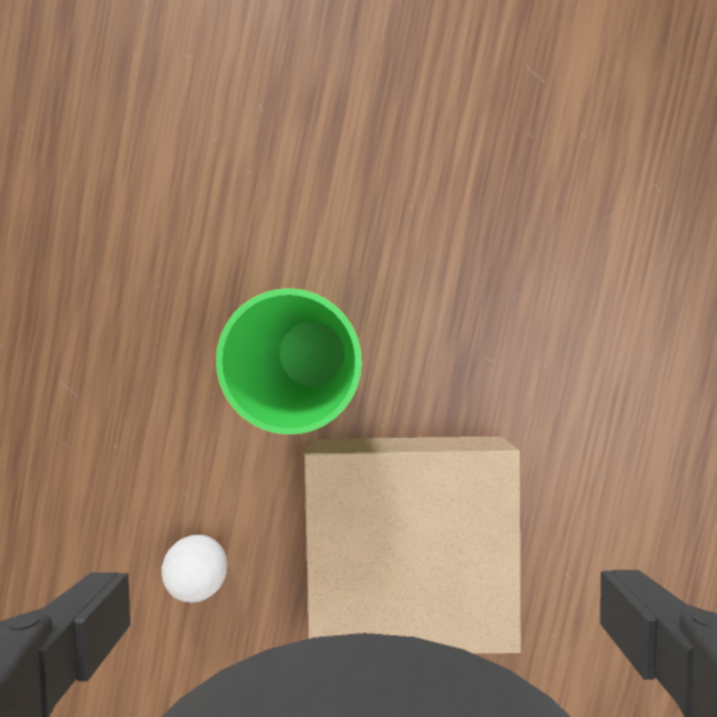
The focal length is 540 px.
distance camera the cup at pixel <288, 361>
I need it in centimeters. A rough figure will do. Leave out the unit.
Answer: 38
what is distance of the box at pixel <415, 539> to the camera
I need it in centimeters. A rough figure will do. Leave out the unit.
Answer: 34
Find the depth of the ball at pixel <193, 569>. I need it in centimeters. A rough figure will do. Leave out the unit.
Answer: 35
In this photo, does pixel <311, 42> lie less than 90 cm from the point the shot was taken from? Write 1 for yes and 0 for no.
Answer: 1
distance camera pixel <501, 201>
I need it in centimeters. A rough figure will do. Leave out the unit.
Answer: 37
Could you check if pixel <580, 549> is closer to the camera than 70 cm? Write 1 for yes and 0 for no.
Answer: 1
